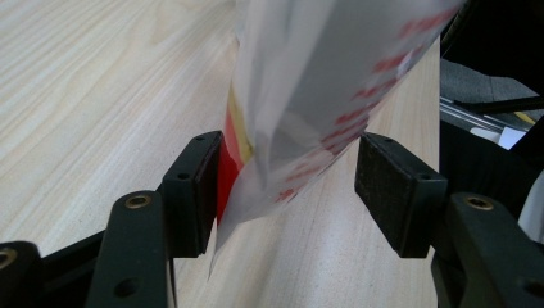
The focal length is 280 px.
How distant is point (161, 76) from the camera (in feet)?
0.68

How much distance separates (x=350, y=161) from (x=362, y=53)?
0.484 ft

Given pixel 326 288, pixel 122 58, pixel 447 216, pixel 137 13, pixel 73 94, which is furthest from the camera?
pixel 137 13

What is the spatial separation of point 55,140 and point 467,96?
1.50m

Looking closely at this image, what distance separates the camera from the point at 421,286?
6.19 inches

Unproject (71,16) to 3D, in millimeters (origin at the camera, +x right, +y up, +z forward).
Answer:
(-162, 112, 224)

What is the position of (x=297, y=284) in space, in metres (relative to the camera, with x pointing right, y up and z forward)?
(0.014, -0.070, 0.147)

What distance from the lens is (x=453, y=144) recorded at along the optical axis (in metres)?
0.32

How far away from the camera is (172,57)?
0.22 meters

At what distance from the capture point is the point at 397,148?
0.10 metres

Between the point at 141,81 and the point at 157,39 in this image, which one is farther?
the point at 157,39

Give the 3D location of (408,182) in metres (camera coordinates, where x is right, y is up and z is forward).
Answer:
(0.039, -0.008, 0.078)

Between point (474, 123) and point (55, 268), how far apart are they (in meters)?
1.42

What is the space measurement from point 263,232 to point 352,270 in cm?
5.4

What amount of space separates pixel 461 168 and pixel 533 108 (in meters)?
1.09

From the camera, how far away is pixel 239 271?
5.74 inches

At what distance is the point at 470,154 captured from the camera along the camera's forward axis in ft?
1.04

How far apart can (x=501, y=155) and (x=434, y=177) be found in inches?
13.40

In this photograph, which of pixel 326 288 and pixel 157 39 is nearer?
pixel 326 288

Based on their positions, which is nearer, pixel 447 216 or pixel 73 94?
pixel 447 216

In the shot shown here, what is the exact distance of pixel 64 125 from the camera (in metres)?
0.17

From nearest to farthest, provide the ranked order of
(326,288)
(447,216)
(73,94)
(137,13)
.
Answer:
(447,216), (326,288), (73,94), (137,13)

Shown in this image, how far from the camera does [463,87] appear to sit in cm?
127.0
